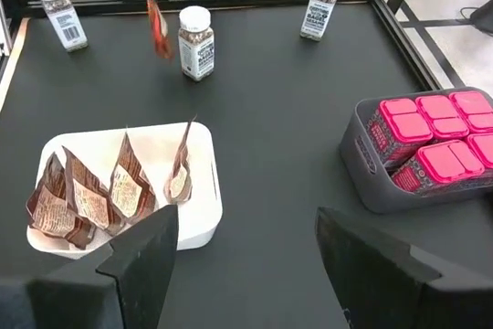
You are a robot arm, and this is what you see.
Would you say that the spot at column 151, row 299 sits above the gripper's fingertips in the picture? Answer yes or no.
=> No.
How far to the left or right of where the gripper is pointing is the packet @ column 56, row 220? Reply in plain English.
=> The side-to-side move that centers the gripper on the packet @ column 56, row 220 is 17.2 centimetres left.
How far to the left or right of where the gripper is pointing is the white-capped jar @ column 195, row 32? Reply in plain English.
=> The side-to-side move that centers the gripper on the white-capped jar @ column 195, row 32 is 4.7 centimetres left.
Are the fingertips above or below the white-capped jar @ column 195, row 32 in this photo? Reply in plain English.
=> The fingertips appear below the white-capped jar @ column 195, row 32 in the photo.
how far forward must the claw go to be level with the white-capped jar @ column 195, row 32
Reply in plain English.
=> The forward offset of the white-capped jar @ column 195, row 32 from the gripper's fingertips along the gripper's axis is 37.4 centimetres.
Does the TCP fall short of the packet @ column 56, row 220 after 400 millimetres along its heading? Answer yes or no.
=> no
